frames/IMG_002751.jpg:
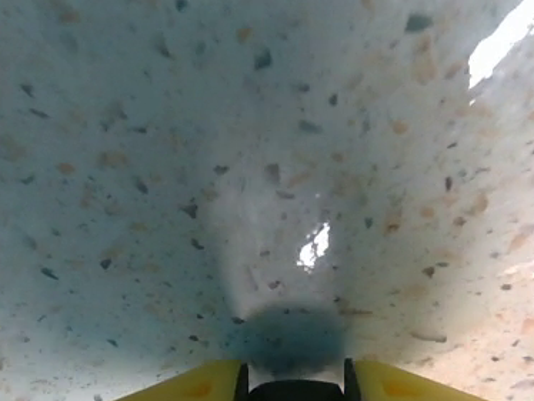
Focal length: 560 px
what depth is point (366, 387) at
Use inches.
about 3.1in
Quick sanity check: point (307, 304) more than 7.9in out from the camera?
nope
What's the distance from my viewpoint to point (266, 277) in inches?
about 3.3in
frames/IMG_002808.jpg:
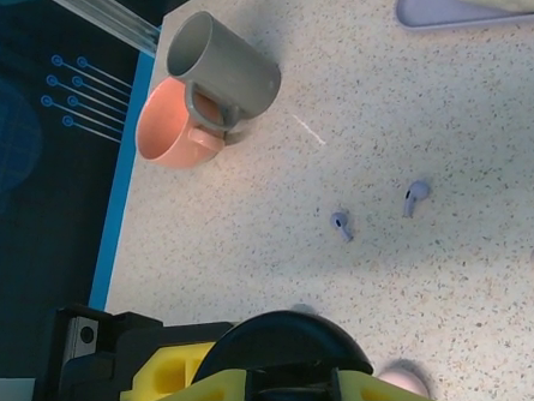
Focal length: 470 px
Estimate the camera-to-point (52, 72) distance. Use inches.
about 31.1in
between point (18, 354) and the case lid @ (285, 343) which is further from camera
point (18, 354)
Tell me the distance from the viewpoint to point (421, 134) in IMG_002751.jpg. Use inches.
about 2.7in
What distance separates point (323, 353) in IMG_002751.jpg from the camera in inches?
about 3.7in
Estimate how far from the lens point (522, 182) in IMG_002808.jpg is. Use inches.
about 13.8in
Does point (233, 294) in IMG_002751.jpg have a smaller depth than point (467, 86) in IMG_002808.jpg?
yep
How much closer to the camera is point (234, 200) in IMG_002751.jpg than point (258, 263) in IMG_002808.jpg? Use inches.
17.5in
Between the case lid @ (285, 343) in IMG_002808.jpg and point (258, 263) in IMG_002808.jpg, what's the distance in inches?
about 16.1in
